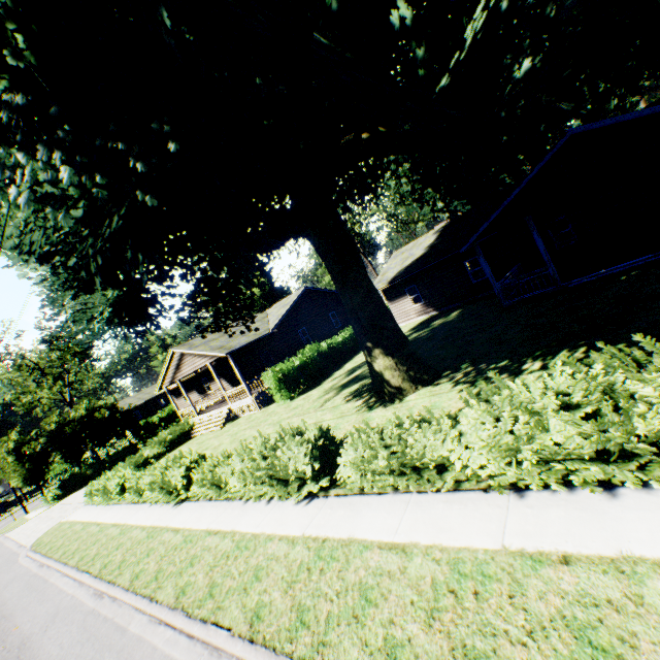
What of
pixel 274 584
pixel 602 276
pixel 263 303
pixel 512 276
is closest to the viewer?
pixel 274 584

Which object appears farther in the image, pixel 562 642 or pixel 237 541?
pixel 237 541

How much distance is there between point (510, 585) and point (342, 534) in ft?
10.2

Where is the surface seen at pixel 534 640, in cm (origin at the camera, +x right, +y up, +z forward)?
(205, -312, 331)

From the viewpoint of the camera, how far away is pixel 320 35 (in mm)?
4688

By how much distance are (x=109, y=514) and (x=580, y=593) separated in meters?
19.0

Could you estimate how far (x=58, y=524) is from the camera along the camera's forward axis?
19156 mm

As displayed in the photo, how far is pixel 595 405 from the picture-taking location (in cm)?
480

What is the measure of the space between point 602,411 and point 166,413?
4094 centimetres

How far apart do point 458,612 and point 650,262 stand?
48.7 ft

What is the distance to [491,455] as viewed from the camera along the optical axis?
5.52 metres

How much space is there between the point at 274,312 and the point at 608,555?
87.9 feet

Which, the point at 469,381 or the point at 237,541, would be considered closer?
the point at 237,541

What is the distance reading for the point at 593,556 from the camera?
12.4 feet

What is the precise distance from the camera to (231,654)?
5.07m

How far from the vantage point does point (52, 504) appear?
27.5 meters

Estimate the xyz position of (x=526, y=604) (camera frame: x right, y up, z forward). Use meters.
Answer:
(2.17, -3.04, 3.65)

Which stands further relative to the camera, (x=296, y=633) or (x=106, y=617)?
(x=106, y=617)

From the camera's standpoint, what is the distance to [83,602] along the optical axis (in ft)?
29.4

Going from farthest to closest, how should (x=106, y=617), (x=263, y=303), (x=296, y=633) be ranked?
(x=263, y=303) > (x=106, y=617) > (x=296, y=633)

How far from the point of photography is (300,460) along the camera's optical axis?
849 cm

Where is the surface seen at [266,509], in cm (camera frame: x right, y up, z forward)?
(-165, -469, 861)

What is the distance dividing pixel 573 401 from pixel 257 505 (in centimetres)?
797
